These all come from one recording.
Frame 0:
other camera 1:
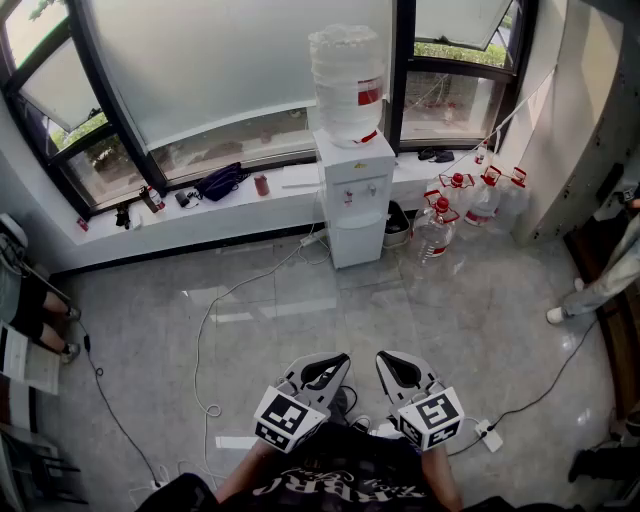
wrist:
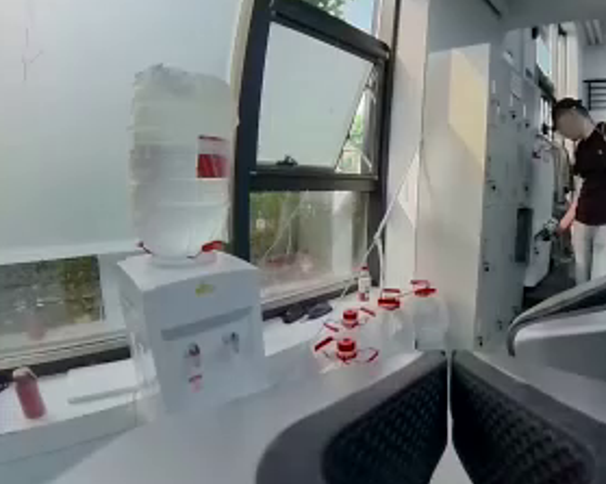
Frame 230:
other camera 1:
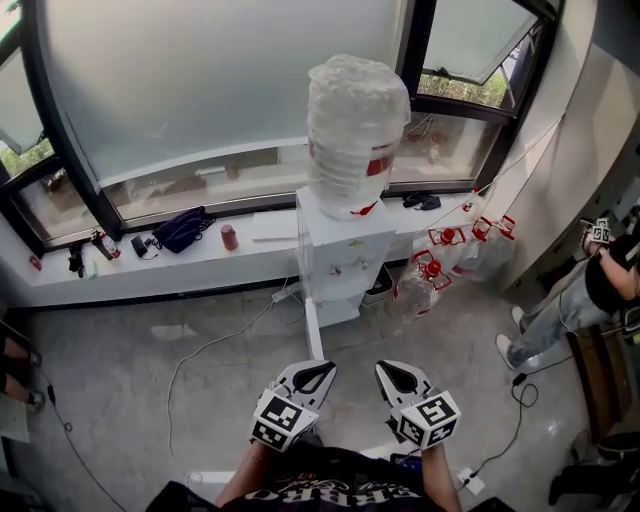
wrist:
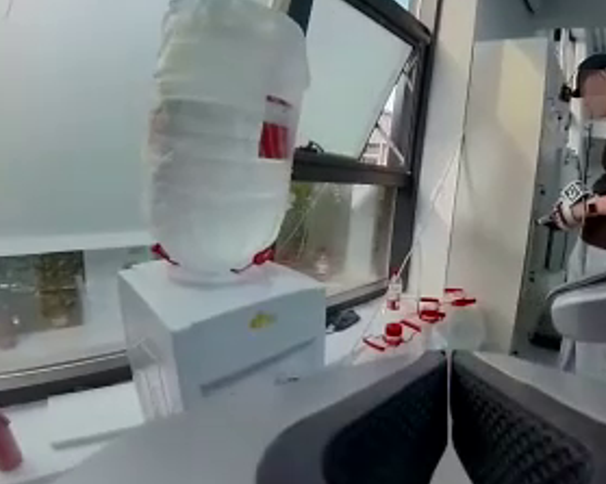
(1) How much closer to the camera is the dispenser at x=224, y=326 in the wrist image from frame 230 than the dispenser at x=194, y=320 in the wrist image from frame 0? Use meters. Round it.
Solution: 0.3 m.
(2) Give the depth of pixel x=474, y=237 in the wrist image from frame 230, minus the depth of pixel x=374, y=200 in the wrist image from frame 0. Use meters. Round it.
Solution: -0.6 m.
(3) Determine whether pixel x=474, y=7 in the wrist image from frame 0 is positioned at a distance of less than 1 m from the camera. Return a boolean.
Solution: False
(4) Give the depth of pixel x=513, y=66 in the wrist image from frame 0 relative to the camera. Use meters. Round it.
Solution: Around 1.6 m.
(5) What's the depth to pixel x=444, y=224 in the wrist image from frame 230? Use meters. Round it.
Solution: Around 1.7 m.
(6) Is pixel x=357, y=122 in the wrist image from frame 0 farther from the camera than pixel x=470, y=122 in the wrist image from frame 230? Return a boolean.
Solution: True
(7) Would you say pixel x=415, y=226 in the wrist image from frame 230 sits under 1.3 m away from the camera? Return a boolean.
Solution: False
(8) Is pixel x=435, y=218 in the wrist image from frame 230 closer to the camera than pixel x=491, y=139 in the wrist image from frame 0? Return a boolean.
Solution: False
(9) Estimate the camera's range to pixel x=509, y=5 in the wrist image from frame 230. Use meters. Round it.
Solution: Around 1.6 m.
